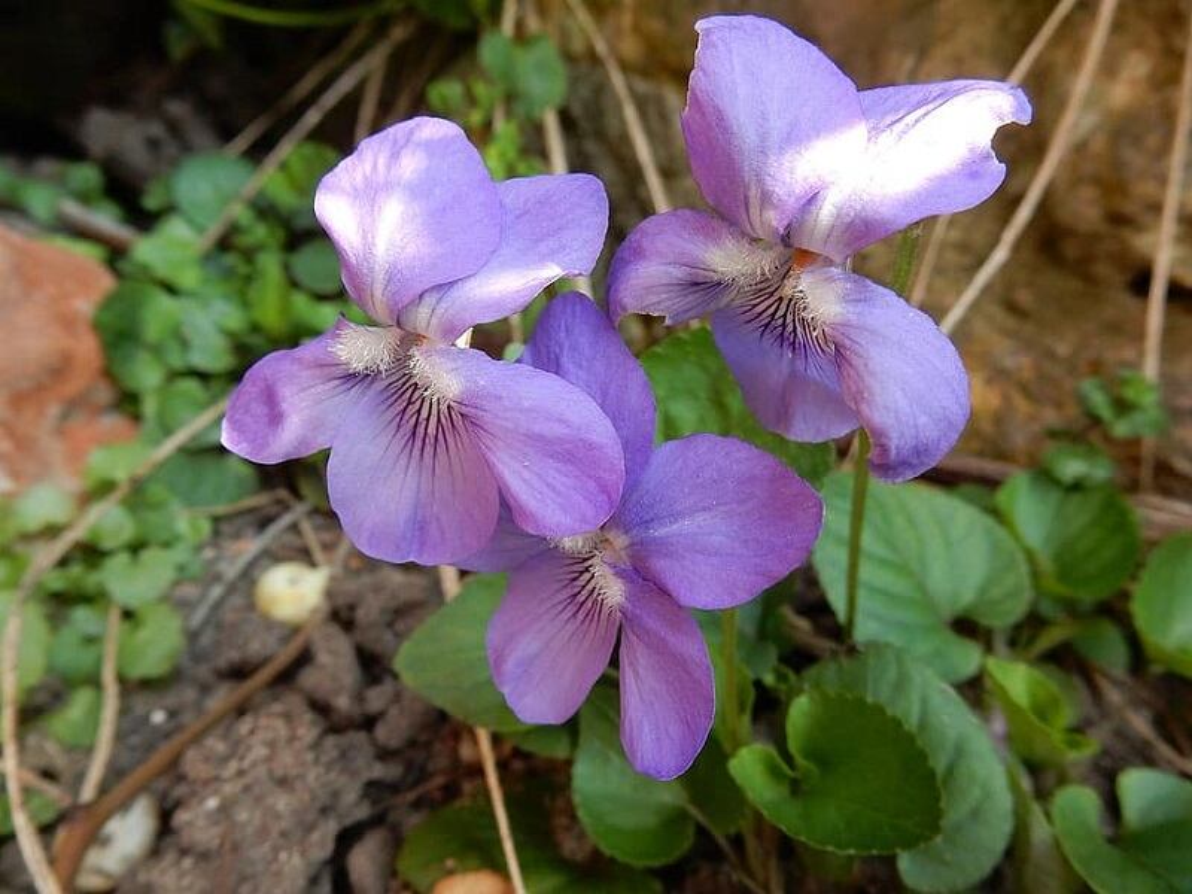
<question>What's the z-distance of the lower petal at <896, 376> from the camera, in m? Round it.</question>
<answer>About 0.07 meters from the camera.</answer>
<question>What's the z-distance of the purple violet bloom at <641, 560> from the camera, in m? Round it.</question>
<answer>About 0.08 meters from the camera.</answer>
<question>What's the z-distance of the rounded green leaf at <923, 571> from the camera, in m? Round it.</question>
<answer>About 0.11 meters from the camera.</answer>
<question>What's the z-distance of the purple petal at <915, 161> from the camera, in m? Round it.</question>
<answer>About 0.08 meters from the camera.</answer>
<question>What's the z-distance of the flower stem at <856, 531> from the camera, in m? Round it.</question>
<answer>About 0.10 meters from the camera.</answer>
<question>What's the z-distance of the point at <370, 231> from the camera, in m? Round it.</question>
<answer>About 0.08 meters from the camera.</answer>
